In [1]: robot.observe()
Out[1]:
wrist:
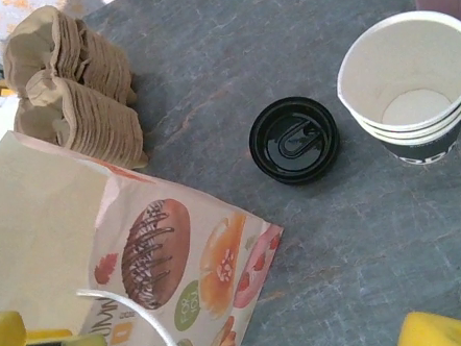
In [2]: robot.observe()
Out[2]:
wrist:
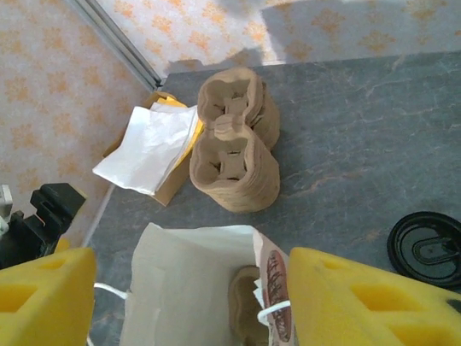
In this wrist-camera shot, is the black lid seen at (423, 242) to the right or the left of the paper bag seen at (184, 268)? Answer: right
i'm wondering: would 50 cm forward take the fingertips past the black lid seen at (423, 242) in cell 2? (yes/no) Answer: yes
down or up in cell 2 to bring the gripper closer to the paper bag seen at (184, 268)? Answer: down
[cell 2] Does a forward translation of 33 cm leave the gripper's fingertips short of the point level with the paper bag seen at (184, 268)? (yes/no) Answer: no
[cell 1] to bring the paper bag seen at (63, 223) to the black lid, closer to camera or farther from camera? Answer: farther
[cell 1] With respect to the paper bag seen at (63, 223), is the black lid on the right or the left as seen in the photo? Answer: right
